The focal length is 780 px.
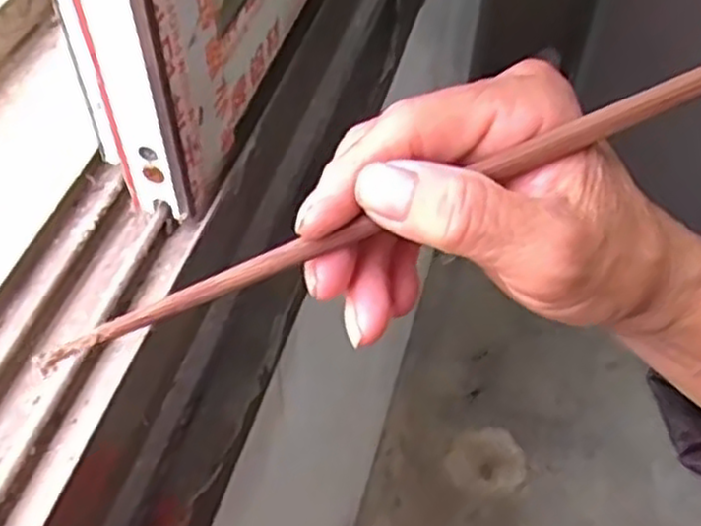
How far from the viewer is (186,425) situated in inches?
12.28

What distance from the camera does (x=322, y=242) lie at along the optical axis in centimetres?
21.9

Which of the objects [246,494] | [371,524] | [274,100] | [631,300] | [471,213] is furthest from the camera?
[371,524]

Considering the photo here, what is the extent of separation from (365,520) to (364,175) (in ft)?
3.555

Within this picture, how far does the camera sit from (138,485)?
28.6cm

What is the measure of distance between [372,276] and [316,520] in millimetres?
967

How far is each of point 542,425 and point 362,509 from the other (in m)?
0.318

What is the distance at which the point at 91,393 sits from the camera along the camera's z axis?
0.889ft

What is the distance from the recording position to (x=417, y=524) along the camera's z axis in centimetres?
121.6

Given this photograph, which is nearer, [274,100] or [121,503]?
[121,503]

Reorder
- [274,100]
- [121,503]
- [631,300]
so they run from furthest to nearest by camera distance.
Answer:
[274,100] > [121,503] > [631,300]

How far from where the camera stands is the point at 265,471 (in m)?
1.091

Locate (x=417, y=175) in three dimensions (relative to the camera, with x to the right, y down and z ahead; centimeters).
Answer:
(1.8, -2.3, 20.7)

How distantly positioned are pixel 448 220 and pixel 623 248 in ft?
0.180

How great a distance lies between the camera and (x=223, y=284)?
223 millimetres

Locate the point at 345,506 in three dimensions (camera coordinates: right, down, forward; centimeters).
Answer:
(-0.8, 36.9, 118.2)

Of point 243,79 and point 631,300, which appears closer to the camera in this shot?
point 631,300

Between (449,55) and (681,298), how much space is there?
1.036 m

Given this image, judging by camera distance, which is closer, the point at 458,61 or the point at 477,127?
the point at 477,127

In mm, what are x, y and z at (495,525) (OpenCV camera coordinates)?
(231, 417, 1226)

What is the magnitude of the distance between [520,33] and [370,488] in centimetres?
99.7

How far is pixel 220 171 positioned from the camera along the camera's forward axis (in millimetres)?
320

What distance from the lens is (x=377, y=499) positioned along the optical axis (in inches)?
48.60
